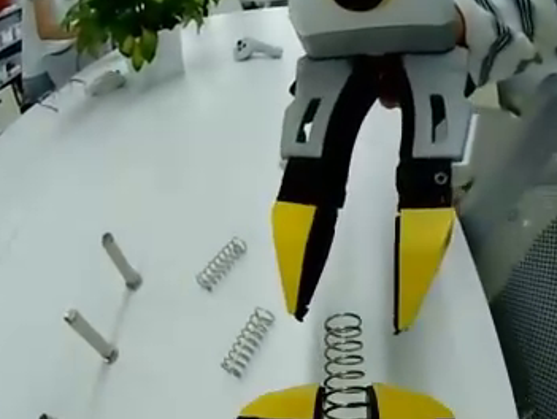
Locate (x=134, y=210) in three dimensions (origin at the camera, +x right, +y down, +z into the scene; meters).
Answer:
(-0.170, -0.001, 0.369)

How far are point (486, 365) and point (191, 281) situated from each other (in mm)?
241

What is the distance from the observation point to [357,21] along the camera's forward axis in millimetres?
132

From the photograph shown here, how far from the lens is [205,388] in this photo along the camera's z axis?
204mm

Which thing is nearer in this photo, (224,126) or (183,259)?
(183,259)

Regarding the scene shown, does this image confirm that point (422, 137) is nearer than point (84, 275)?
Yes

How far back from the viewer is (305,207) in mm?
141

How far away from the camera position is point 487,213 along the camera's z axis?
0.27m

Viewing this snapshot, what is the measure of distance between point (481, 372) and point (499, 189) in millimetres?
169

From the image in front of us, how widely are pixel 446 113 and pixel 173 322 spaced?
237mm

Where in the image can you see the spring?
(345, 384)

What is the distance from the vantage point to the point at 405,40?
135mm

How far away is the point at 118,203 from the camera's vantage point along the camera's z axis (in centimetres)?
38.4

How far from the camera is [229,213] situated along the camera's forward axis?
33.7cm

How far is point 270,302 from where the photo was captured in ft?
0.82

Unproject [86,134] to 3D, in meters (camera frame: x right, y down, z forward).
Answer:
(-0.398, -0.154, 0.594)

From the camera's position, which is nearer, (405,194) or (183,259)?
(405,194)

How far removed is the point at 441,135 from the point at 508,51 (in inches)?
4.96
